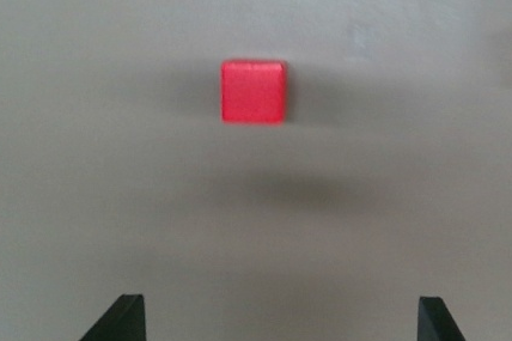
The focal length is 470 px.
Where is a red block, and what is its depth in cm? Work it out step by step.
Pixel: (254, 85)
Opposite edges: (221, 92), (285, 92)
Apparent size = 285 - 221 = 64 px
Physical size ≈ 5.0 cm
Distance from the camera = focal length × physical size / apparent size = 470 × 5.0 / 64 = 36.7 cm
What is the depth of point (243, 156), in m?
0.430
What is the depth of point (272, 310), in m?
0.466
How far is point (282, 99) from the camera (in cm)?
37.2
